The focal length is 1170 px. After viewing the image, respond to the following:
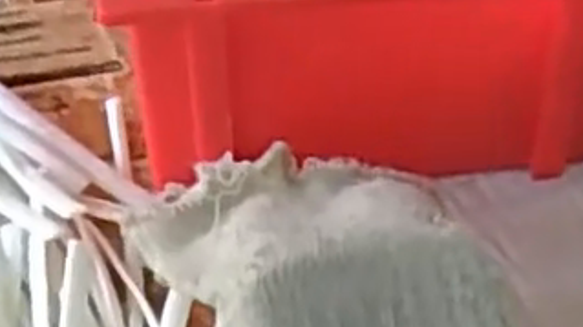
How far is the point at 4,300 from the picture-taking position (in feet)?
1.43

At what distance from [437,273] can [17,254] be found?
0.628 feet

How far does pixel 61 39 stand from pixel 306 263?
281 millimetres

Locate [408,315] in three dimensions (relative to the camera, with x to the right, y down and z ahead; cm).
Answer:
(3.1, 4.1, 31.4)

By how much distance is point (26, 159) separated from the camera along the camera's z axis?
18.92 inches

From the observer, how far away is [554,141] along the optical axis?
1.569ft

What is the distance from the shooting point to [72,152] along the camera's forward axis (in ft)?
1.60

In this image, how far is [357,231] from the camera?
1.118 feet

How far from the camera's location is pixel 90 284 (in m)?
0.43

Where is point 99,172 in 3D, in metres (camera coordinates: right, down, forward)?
(-0.078, 0.004, 0.487)

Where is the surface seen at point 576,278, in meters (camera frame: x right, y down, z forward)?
(0.113, 0.046, 0.457)

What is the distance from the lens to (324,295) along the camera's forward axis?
31.8 cm

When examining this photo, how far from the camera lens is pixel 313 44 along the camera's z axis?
0.43m

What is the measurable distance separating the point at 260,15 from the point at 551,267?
0.513 feet

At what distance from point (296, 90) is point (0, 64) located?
0.556 feet

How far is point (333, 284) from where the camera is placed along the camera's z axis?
32.0 cm

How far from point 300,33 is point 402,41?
42 mm

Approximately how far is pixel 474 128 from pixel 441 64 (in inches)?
1.56
